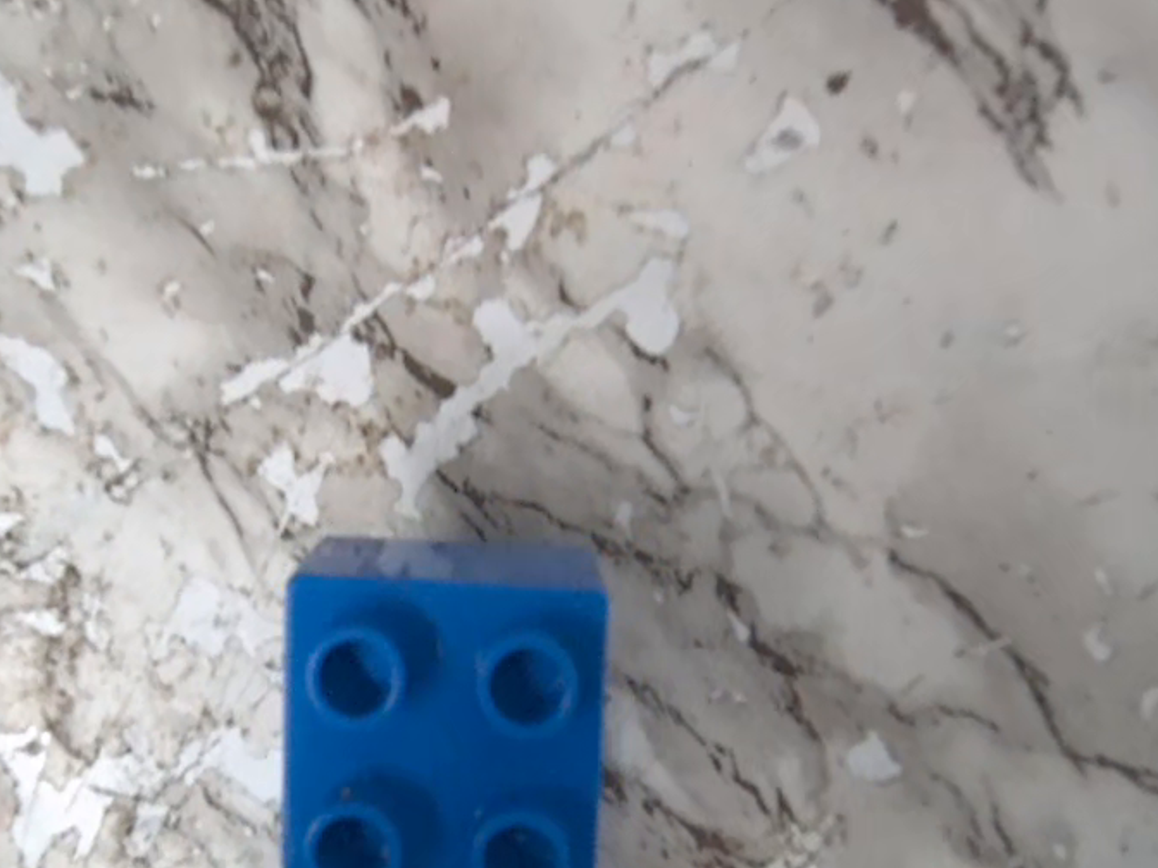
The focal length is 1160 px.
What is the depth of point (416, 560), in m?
0.12
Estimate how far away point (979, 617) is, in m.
0.15
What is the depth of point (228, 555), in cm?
15.1
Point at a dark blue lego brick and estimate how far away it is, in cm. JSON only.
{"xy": [438, 638], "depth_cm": 11.0}
